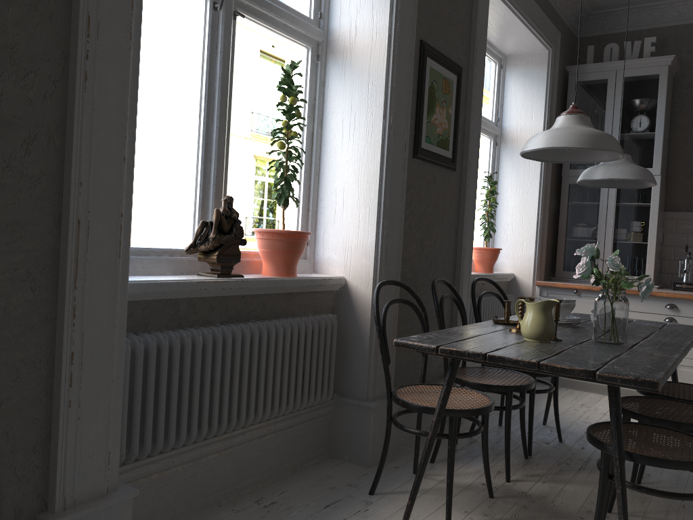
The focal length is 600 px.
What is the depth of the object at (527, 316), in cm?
254.9
